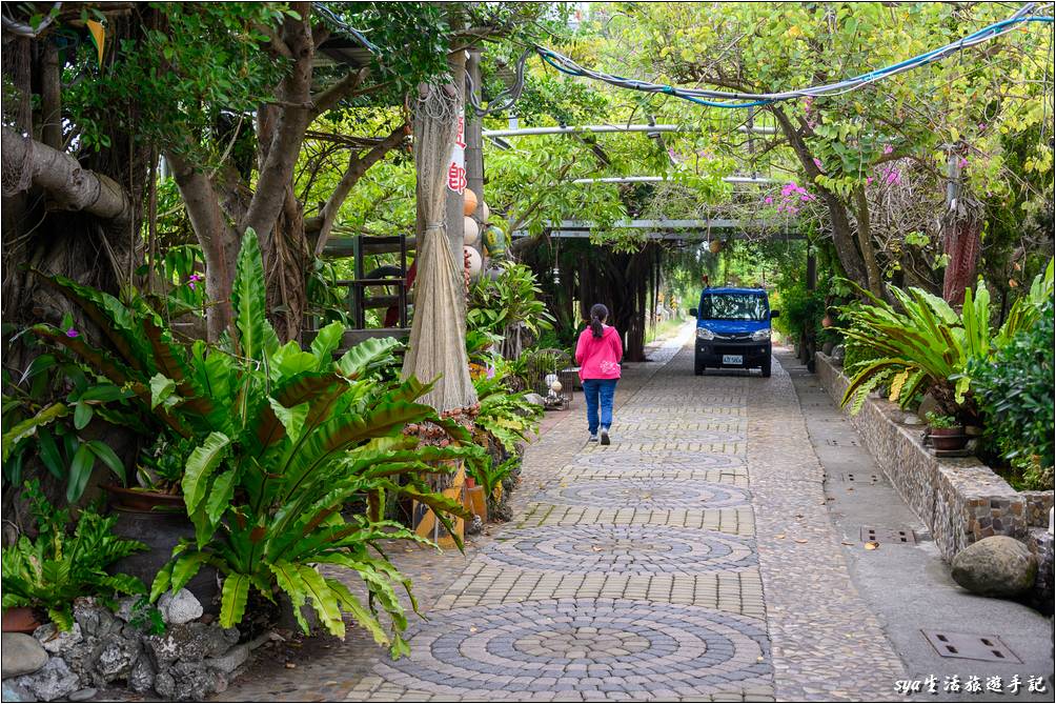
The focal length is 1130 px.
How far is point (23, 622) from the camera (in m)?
5.012
